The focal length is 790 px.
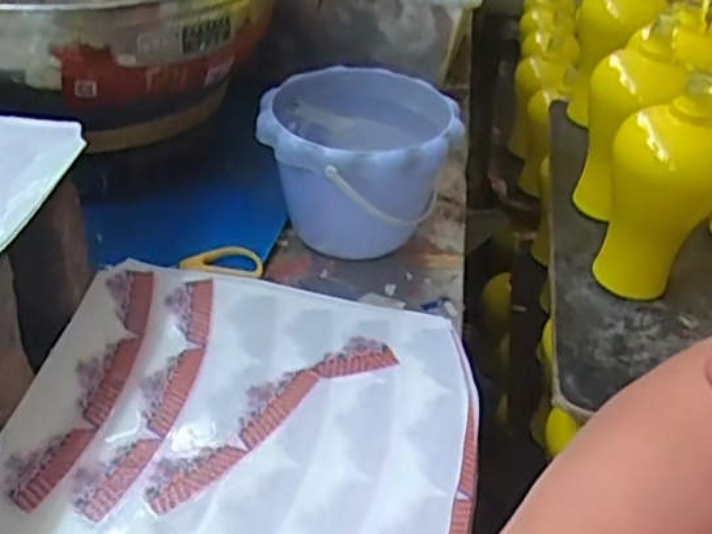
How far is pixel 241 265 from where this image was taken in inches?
23.95

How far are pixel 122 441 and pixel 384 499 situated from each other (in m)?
0.164

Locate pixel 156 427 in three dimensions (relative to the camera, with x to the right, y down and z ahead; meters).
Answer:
(-0.126, 0.101, 0.497)

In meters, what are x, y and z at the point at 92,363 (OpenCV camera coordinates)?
(-0.177, 0.065, 0.530)

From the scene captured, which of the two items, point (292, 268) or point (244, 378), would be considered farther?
point (292, 268)

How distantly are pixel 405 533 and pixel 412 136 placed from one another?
0.356m

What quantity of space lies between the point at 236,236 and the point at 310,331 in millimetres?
138

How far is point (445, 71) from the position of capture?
34.19 inches

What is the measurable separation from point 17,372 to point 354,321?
0.763 feet

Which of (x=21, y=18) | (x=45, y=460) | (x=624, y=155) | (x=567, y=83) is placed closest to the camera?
(x=45, y=460)

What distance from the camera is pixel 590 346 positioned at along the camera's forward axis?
70.4 centimetres

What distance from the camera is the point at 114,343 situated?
0.548m

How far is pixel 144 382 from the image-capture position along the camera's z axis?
526mm

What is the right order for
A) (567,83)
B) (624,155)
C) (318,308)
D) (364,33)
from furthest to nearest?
(567,83)
(364,33)
(624,155)
(318,308)

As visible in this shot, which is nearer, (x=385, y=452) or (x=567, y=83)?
(x=385, y=452)

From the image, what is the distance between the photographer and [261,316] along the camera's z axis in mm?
580

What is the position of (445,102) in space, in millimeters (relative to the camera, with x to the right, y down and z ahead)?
(72, -132, 636)

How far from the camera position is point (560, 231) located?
819mm

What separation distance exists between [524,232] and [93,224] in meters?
0.804

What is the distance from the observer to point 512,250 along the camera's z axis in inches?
50.85

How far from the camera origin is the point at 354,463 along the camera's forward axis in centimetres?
47.8

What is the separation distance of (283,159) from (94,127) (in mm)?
154
